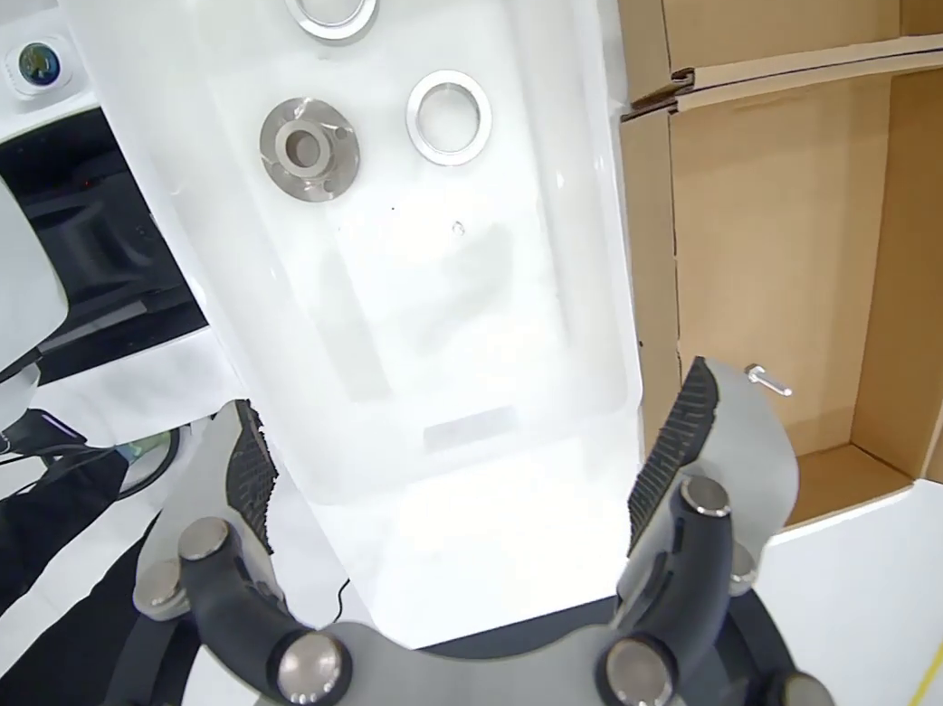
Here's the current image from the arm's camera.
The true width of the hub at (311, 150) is 0.056 metres.
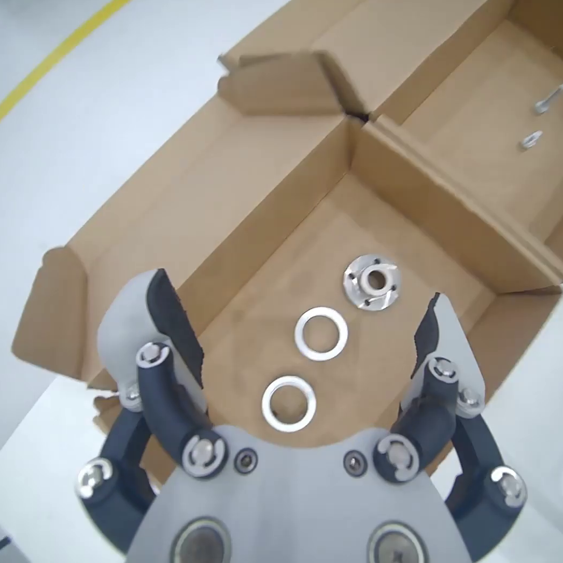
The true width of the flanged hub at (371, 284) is 0.056 metres.
